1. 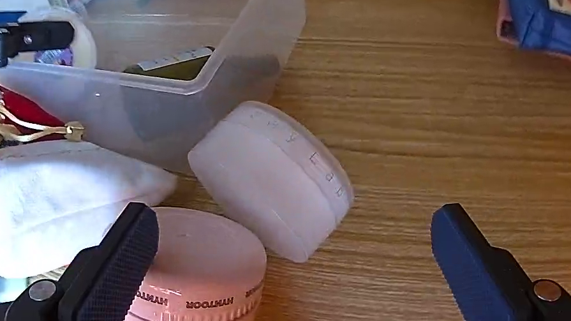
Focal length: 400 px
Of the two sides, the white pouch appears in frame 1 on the left.
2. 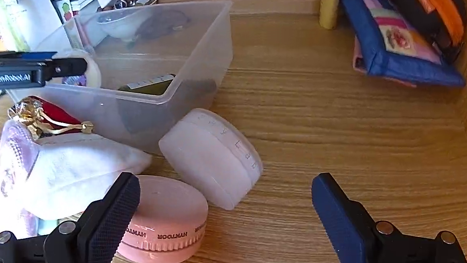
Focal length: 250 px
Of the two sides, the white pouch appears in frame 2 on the left.
